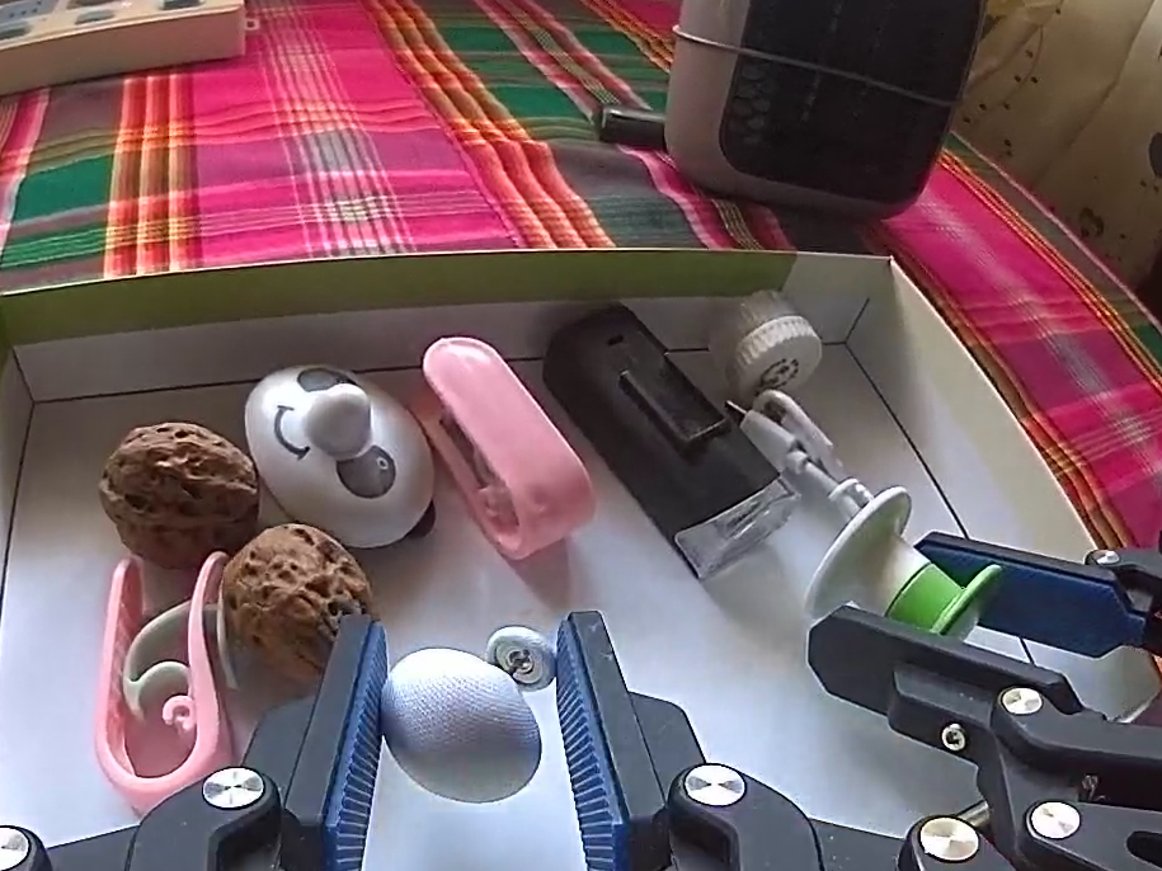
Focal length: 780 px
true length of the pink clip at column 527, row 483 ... 48 mm
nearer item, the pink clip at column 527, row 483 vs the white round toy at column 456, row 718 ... the white round toy
